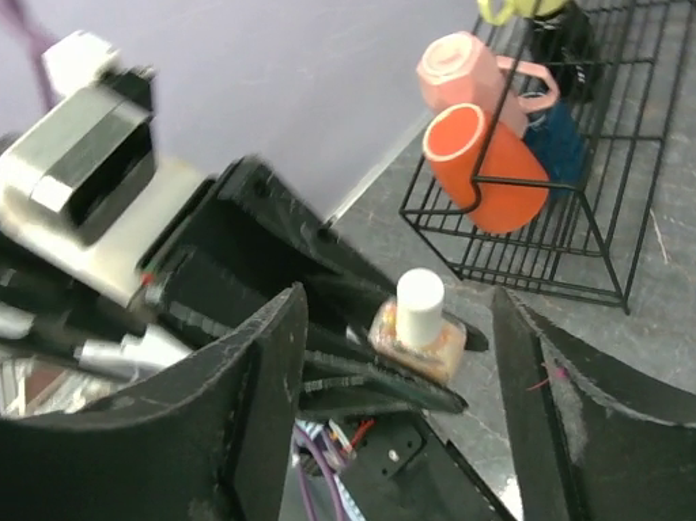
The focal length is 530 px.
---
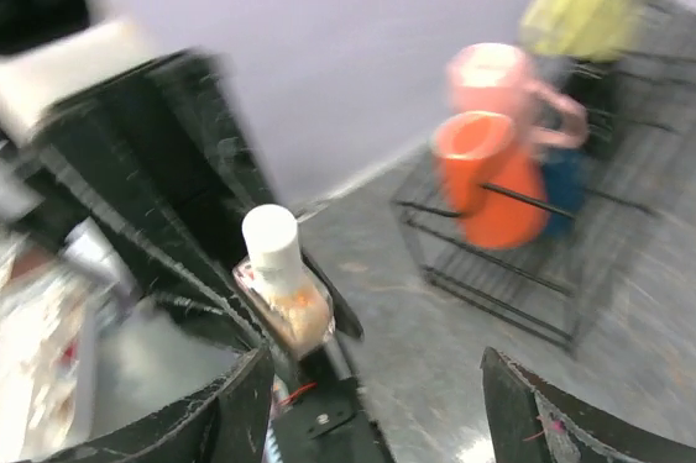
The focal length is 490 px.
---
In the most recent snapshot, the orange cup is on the right.
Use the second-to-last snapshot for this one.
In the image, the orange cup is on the right.
